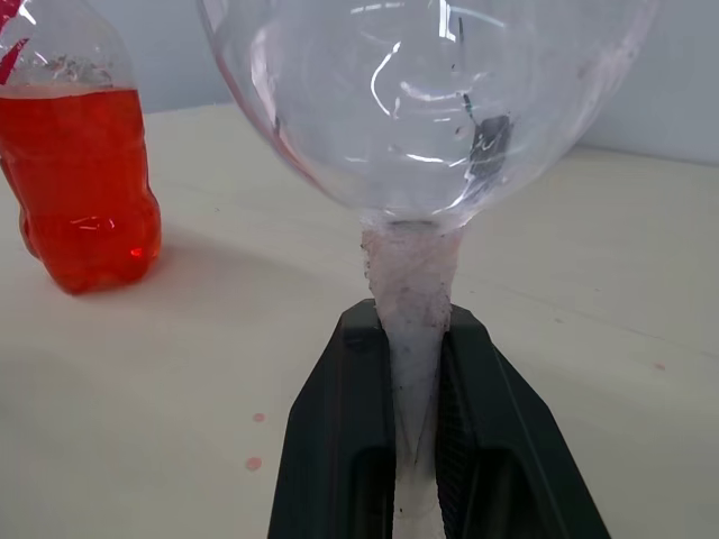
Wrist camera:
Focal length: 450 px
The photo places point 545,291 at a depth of 23.3 cm.
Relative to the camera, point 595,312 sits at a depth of 21.7 cm.
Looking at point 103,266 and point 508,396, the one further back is point 103,266.
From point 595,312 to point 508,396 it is 18.2 cm.
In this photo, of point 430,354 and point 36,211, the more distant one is point 36,211.
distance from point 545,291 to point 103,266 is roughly 23.0 cm
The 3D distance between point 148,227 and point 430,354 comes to 20.7 cm.
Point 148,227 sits 23.8 cm from the camera.
